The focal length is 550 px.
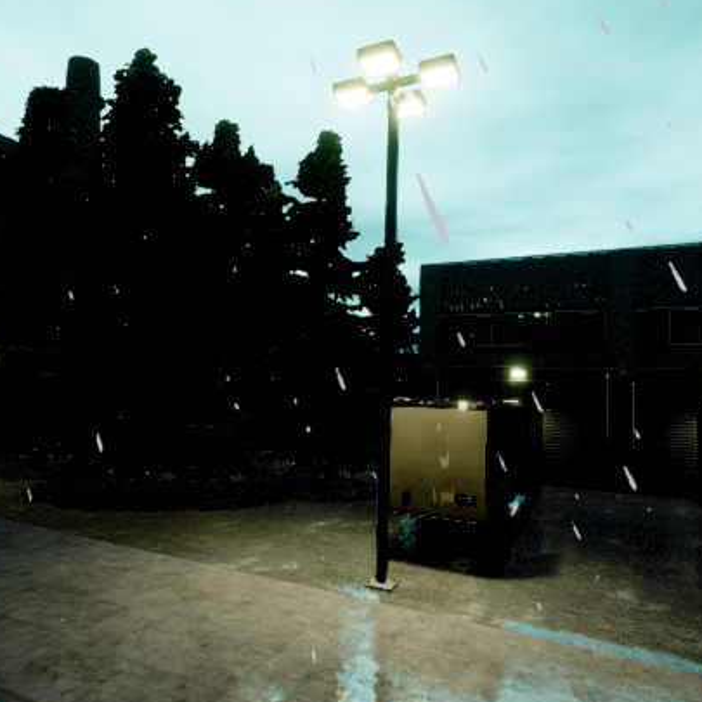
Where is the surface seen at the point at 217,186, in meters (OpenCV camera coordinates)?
(-4.87, -5.85, 19.52)

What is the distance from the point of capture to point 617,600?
10.9 meters

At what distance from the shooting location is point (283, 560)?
38.8 ft

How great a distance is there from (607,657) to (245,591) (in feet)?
18.1

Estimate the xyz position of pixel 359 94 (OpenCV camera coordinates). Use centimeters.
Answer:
(9, -524, 1165)

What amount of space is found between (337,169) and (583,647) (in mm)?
19124

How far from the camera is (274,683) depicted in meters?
6.47

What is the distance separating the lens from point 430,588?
10.8m

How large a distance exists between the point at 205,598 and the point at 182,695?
2960 millimetres

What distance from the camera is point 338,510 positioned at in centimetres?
1740

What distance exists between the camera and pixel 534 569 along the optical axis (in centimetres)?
1254

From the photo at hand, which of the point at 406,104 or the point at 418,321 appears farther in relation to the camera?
the point at 418,321

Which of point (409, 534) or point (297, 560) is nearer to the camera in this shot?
point (297, 560)

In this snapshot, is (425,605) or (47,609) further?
(425,605)

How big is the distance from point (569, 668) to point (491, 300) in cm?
2077

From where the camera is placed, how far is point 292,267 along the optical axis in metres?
21.6

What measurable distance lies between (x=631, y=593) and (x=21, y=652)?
424 inches

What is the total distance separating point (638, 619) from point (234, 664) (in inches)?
280

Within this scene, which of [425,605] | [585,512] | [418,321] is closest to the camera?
[425,605]

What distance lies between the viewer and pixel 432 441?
12215 mm

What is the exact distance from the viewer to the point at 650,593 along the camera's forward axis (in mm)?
11474

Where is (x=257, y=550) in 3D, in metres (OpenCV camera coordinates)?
(-2.22, 4.61, 12.46)

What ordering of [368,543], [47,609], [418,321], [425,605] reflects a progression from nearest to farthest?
[47,609] → [425,605] → [368,543] → [418,321]
